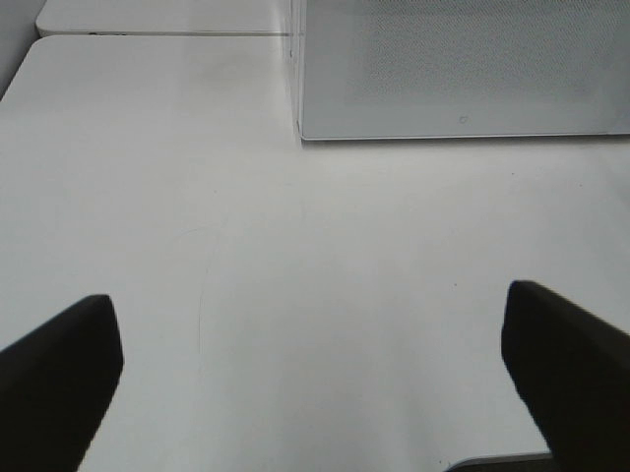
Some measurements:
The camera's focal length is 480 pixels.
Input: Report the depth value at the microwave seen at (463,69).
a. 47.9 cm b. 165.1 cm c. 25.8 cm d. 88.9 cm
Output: a.
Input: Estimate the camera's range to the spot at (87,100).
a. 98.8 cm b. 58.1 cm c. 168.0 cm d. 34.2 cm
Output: b.
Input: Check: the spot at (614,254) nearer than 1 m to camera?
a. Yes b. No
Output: a.
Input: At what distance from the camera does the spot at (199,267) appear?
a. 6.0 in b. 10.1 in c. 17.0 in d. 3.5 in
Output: c.
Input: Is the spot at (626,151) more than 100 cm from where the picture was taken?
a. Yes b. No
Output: b.
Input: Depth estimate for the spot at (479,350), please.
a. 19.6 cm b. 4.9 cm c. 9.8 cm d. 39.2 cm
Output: d.
